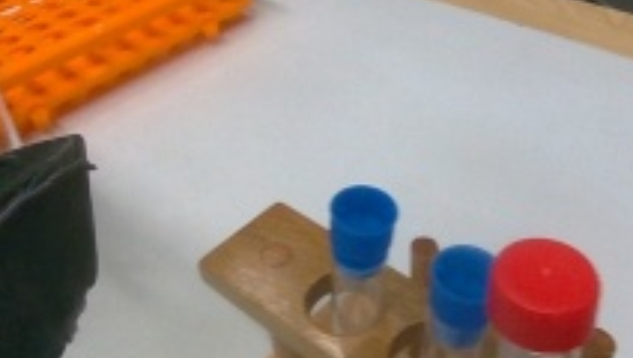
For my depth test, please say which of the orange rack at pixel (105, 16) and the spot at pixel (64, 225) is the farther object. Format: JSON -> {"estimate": "orange rack at pixel (105, 16)"}
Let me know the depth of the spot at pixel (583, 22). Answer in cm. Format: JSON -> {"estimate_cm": 48.8}
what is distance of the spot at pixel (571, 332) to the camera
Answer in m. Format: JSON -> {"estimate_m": 0.120}
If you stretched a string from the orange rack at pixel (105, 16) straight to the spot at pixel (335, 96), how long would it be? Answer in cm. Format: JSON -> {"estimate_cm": 16.1}
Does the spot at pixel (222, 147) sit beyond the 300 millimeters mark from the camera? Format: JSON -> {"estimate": true}
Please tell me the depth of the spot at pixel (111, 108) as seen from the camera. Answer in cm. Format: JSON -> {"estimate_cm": 42.5}
